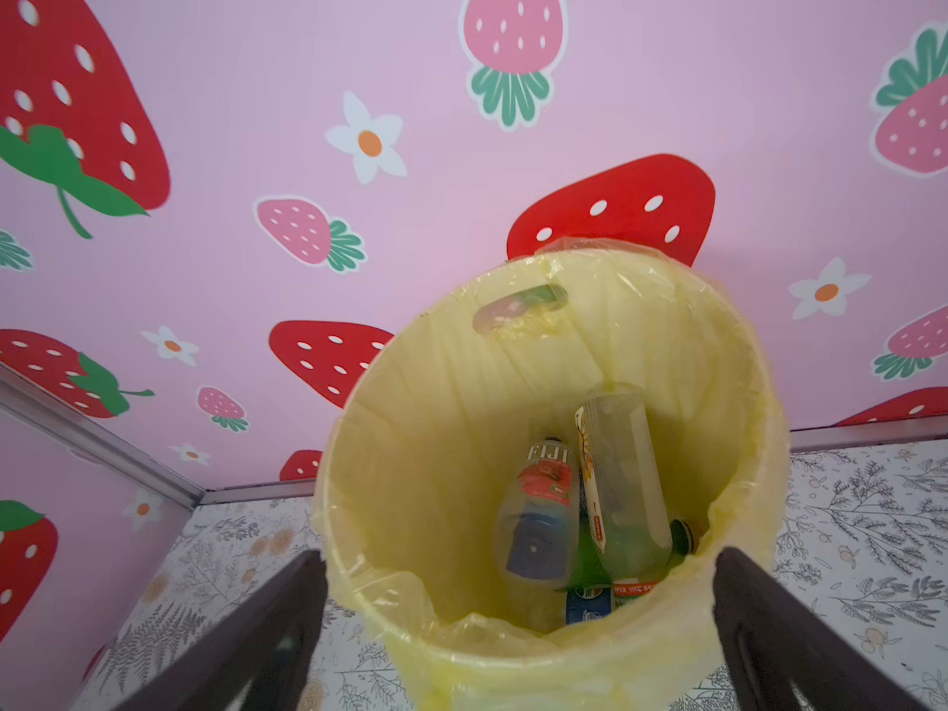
Which side of the fingers is the bin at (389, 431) on, and how far over? Report lengths in inches. Number only. Use signs: + is left.
=> 3.8
remaining TCP advance to the bin? Report lengths in inches. Number only.
=> 7.3
